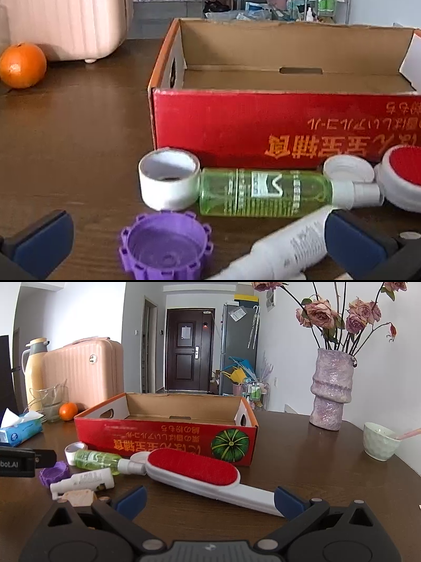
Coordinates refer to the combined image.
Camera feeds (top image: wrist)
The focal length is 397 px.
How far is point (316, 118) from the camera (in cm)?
29.0
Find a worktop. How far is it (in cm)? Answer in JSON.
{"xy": [53, 164], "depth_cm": 32.6}
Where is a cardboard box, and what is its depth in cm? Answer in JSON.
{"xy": [329, 123], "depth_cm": 29.2}
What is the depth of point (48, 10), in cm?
49.6
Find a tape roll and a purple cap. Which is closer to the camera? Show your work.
Tape roll: at (168, 184), depth ~ 26.4 cm
Purple cap: at (164, 256), depth ~ 22.7 cm
Depths: 22.7 < 26.4
Answer: purple cap
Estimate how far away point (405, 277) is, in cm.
7.3
